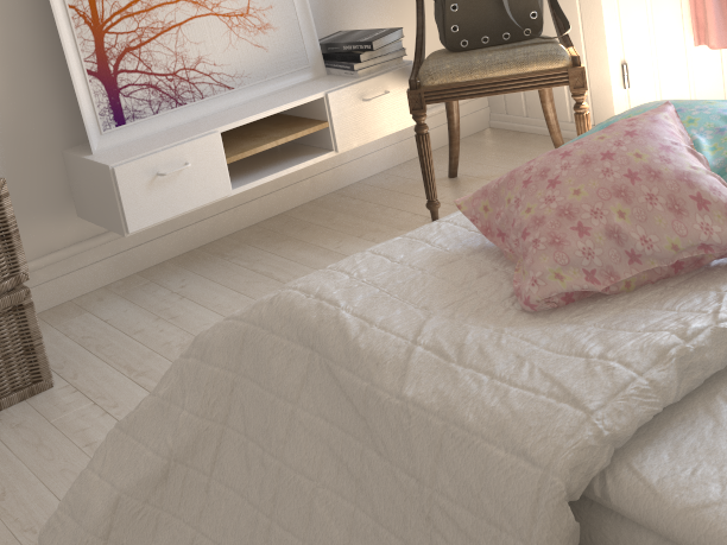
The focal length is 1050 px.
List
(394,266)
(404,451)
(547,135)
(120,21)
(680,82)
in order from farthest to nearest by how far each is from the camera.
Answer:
(547,135) → (680,82) → (120,21) → (394,266) → (404,451)

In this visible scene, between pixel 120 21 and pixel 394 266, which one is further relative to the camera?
pixel 120 21

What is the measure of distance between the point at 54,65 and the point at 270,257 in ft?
2.83

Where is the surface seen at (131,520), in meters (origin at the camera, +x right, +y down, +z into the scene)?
(-0.37, 0.39, 1.75)

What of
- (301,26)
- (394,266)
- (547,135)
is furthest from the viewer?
(547,135)

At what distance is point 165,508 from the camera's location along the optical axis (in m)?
1.72

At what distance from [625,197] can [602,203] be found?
0.03 meters

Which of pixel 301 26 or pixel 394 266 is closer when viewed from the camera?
pixel 394 266

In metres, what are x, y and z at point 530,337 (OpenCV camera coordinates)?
(0.21, 0.08, 1.36)

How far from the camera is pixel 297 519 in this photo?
1.51m

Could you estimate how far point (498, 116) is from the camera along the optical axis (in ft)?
13.3

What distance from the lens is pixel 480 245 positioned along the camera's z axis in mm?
1715

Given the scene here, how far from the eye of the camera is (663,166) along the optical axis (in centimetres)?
149

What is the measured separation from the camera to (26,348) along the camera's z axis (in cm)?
258

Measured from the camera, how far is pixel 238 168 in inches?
128

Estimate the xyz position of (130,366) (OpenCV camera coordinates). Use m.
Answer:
(-0.59, 0.23, 2.68)

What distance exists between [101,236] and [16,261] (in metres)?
0.62

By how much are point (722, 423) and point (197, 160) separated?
78.5 inches

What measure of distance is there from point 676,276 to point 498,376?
351 millimetres

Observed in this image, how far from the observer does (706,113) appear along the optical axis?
1.73 metres

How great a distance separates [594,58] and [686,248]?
2.28 meters

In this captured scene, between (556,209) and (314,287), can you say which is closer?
(556,209)

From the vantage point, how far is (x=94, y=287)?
319cm
